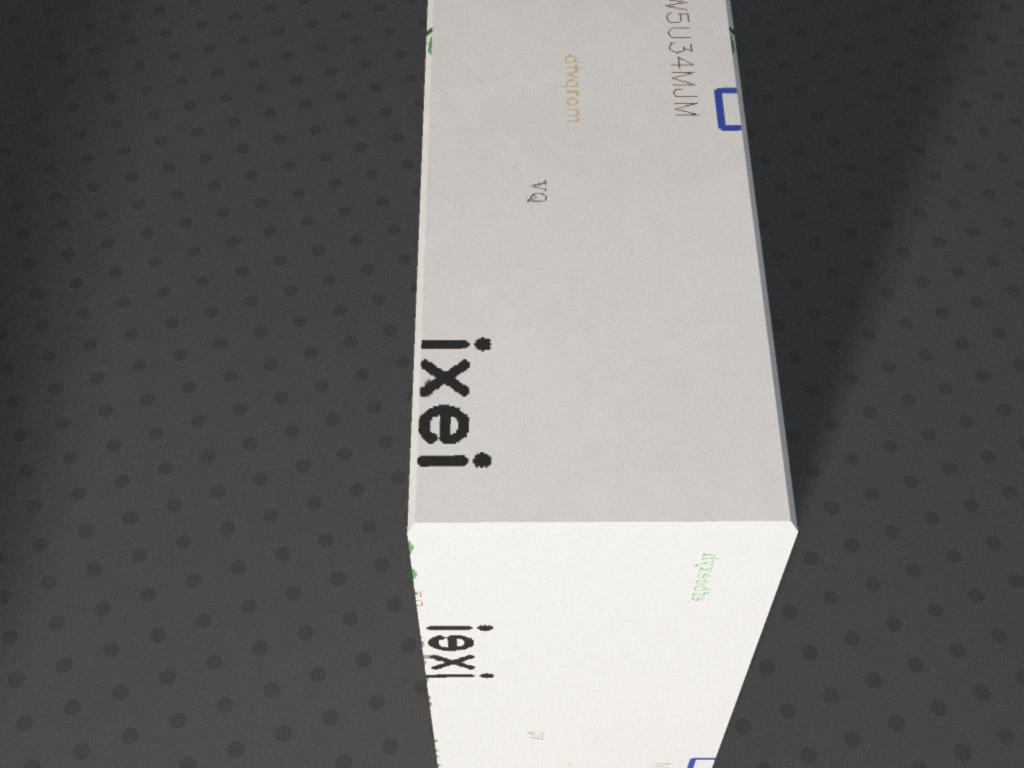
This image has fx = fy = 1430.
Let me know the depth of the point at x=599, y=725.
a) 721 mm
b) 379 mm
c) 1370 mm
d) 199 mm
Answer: d) 199 mm
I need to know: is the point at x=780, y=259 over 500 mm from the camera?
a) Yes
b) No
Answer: b) No
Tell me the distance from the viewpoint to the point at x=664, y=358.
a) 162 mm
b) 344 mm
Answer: a) 162 mm
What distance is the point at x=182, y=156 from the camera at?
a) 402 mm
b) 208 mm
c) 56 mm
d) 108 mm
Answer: a) 402 mm
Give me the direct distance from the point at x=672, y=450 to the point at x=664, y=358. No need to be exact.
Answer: 12 mm
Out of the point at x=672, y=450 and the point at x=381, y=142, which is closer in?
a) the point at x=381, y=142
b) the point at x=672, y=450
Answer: b) the point at x=672, y=450
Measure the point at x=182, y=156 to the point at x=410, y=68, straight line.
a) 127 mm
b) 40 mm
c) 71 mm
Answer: c) 71 mm
